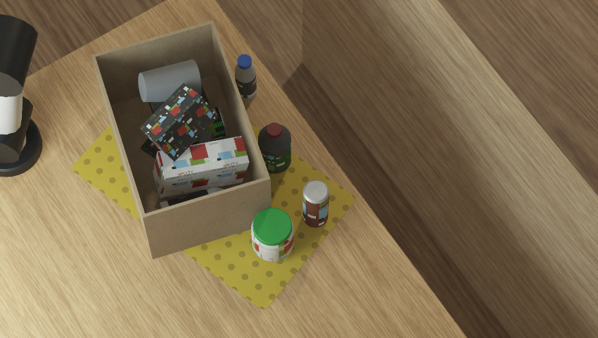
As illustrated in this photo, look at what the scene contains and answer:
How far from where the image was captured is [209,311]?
2988 millimetres

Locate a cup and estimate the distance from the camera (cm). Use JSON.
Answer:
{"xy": [168, 81], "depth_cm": 294.0}

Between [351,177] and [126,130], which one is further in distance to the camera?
[351,177]

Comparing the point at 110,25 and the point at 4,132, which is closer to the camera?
the point at 4,132

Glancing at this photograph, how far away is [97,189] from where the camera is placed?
310.2 centimetres

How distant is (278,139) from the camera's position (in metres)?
3.014

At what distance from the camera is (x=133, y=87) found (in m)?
3.148

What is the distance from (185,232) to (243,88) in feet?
1.195

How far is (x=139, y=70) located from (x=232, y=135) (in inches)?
9.59

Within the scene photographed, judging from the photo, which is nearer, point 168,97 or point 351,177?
point 168,97

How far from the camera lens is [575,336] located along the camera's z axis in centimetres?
326.7

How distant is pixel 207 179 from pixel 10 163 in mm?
434

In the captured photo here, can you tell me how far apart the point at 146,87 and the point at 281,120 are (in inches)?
14.42

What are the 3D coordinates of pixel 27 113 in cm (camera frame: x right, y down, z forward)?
(-56.4, -11.5, 304.7)

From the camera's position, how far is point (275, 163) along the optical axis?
3.072 metres

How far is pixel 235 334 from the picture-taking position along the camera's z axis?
2.968 metres

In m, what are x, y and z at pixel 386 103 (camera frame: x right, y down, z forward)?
(0.213, -0.158, 3.563)

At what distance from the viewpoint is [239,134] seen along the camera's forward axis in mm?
3118

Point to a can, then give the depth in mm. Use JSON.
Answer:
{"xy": [315, 203], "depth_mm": 2948}
